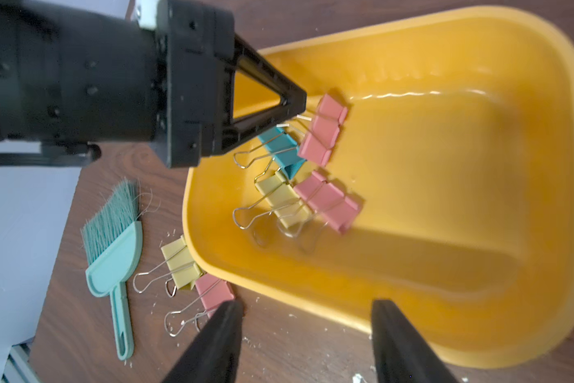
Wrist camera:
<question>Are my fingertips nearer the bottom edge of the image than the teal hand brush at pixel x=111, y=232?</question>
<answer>yes</answer>
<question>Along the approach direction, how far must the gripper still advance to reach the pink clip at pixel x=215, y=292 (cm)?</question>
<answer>11.9</answer>
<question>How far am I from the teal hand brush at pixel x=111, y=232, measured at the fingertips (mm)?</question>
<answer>386</answer>
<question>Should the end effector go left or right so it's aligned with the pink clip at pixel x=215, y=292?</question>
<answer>left</answer>
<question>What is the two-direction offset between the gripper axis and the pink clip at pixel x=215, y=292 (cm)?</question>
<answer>left 7.5; down 13.5</answer>
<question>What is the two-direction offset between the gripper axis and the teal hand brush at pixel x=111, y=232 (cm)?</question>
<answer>left 25.5; down 16.8</answer>
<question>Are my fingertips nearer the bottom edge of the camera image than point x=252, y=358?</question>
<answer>no</answer>
